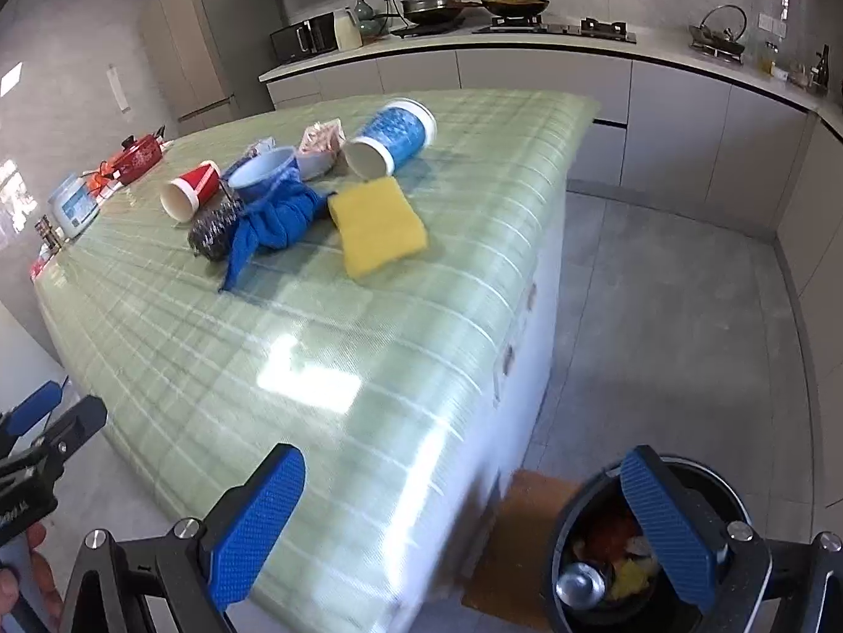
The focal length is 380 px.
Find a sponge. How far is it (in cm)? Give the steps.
Position in the image: (380, 229)
Endpoints: (341, 238), (410, 207)
Span in pixels = √((410 − 341)² + (238 − 207)²) = 76 px
Real span ≈ 5.8 cm
Distance from the camera = focal length × real span ÷ span in pixels = 380 × 5.8 ÷ 76 = 29.0 cm
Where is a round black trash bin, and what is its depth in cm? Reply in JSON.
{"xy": [658, 627], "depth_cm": 33.8}
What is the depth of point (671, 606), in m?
0.358
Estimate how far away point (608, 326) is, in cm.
126.8
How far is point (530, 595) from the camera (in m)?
0.469
